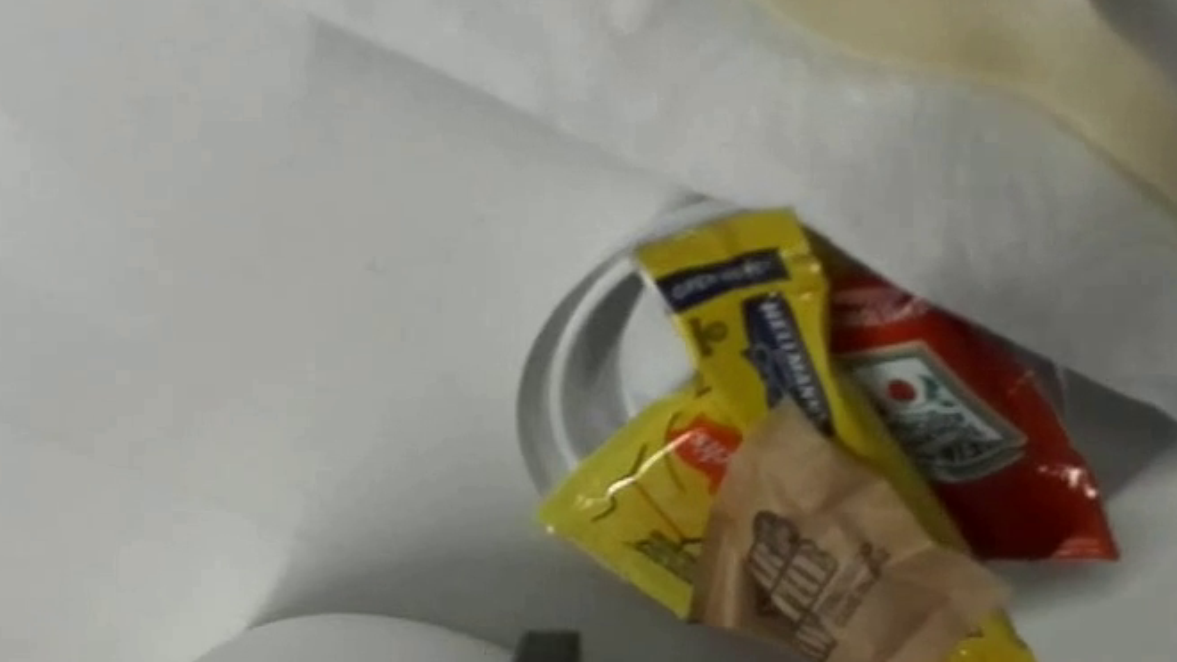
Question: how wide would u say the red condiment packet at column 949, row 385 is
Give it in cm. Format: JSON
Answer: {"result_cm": 2.5}

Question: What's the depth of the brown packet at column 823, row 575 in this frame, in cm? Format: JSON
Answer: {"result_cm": 21.9}

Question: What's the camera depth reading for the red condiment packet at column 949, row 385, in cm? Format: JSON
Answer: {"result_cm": 20.7}

